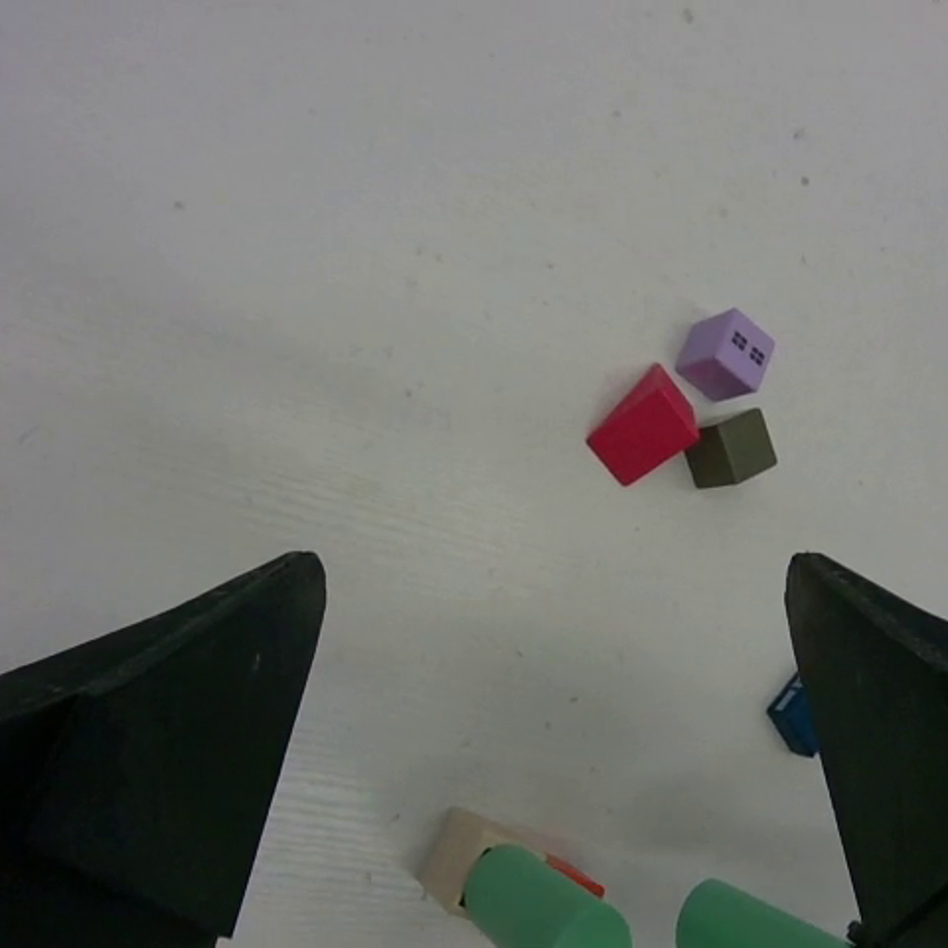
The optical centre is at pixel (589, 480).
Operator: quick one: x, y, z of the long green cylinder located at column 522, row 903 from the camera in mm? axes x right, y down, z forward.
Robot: (-20, 128, 231)
